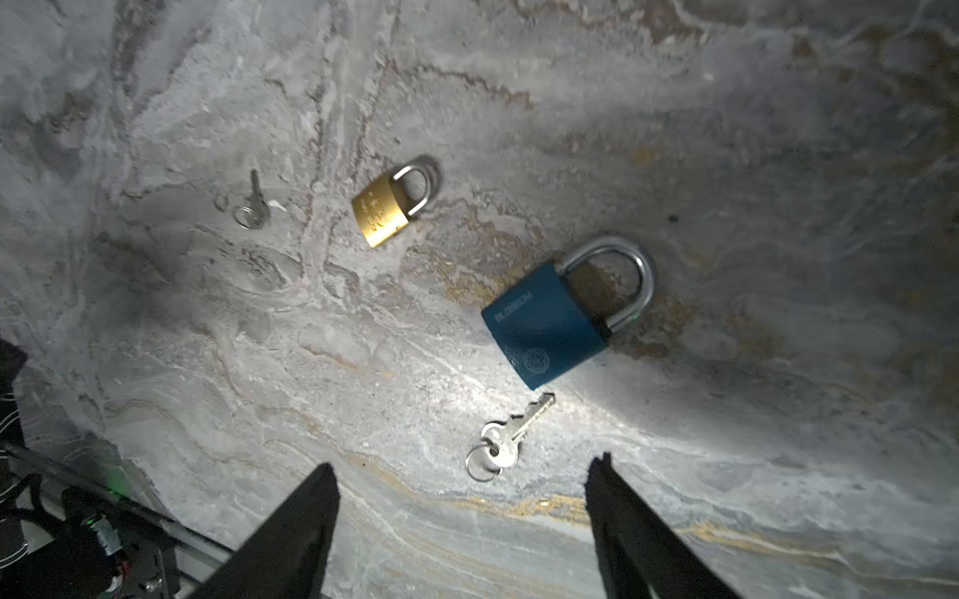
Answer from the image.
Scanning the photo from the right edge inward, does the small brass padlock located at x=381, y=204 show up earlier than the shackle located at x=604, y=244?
no
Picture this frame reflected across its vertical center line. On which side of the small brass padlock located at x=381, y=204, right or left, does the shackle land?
left
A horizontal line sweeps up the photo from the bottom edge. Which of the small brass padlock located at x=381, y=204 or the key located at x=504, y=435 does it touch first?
the key
